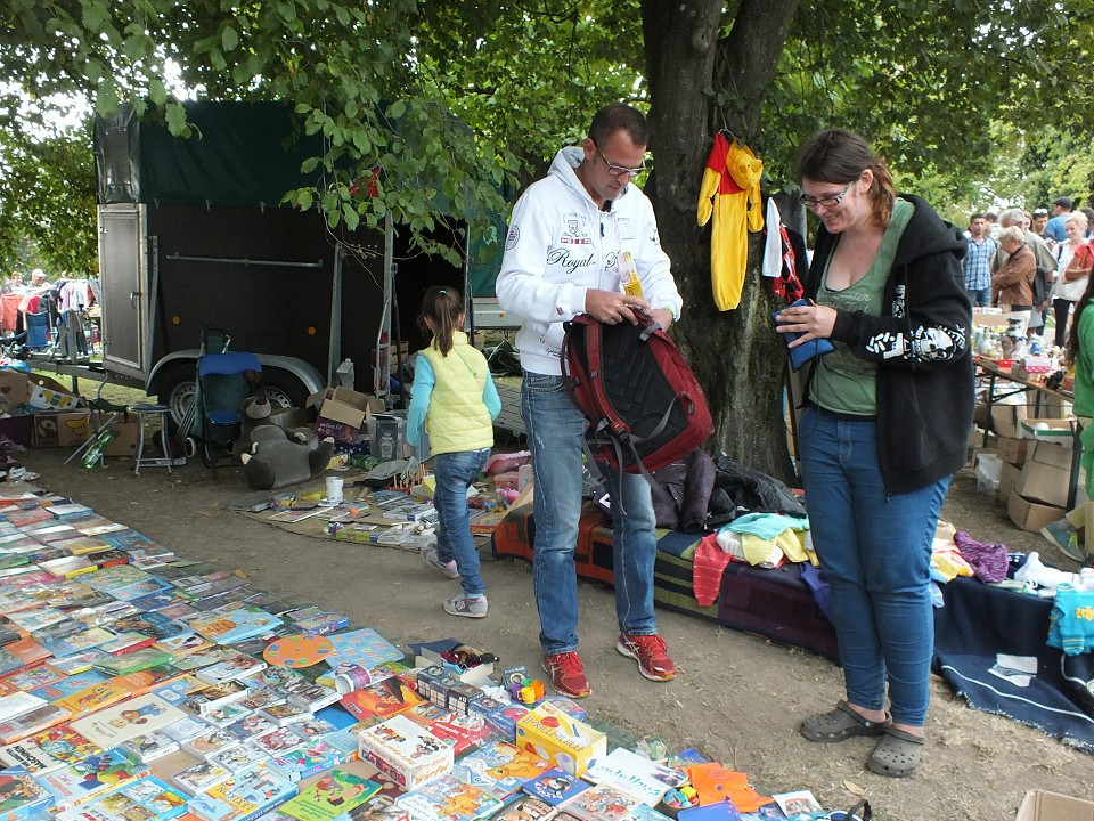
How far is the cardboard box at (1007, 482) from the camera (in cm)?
594.5
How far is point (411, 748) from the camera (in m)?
2.63
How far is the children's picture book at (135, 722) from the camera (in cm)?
286.9
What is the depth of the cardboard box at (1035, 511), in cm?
543.8
